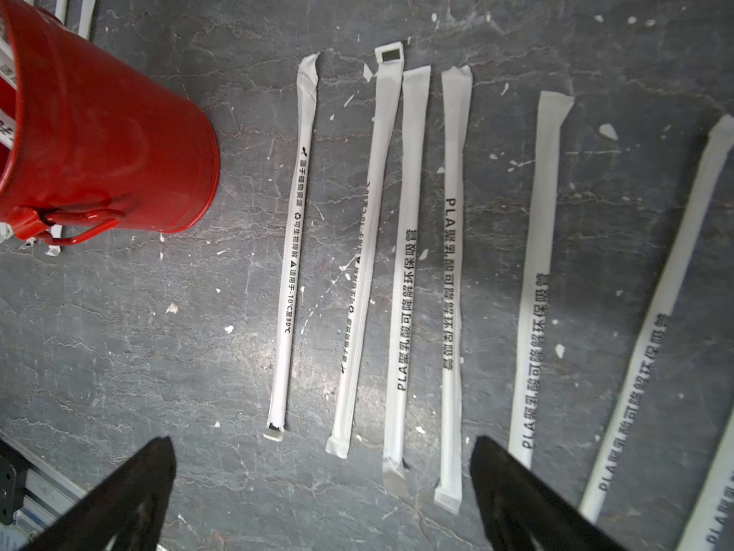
Q: Determine the displacement, expressed in the gripper frame, that brings the fingertips to the red can.
A: Travel 4.0 in to the left, 2.7 in up and 3.5 in forward.
